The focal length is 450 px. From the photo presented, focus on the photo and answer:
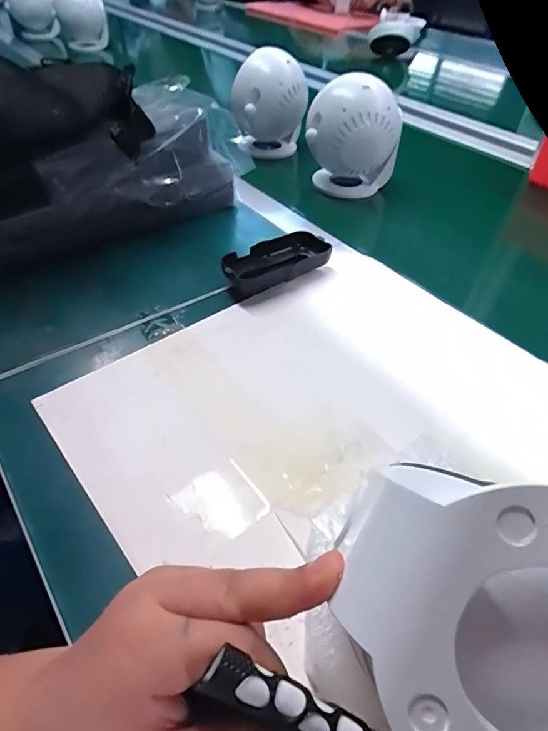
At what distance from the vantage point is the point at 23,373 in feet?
1.152

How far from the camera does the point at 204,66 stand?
2.109 metres

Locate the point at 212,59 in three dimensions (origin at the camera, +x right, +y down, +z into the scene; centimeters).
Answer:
(-29.5, -146.1, 213.1)

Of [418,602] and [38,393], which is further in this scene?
[38,393]

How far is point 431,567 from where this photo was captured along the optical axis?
0.430 ft

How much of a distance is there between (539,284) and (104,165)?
729 millimetres

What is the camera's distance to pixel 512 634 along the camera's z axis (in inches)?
5.41

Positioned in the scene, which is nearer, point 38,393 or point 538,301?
point 38,393

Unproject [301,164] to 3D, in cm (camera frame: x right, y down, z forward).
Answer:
(4.7, -33.6, 74.5)

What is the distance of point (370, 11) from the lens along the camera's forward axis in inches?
60.06

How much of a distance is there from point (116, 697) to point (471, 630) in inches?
4.61

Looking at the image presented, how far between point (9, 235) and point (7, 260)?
0.037m

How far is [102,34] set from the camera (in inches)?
43.74

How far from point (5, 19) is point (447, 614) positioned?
208.1 cm

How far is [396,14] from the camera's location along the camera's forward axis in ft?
3.742

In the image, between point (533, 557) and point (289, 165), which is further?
point (289, 165)

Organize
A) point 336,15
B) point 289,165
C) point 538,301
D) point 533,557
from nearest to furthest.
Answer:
point 533,557 < point 289,165 < point 538,301 < point 336,15

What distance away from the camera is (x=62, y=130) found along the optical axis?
1.276 feet

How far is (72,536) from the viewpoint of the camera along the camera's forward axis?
0.880 ft

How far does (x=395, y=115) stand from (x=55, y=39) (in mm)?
1130

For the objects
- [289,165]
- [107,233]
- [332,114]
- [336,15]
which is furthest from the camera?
[336,15]

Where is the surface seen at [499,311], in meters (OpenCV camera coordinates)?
(0.445, -0.105, 0.879)

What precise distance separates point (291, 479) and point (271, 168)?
572 millimetres
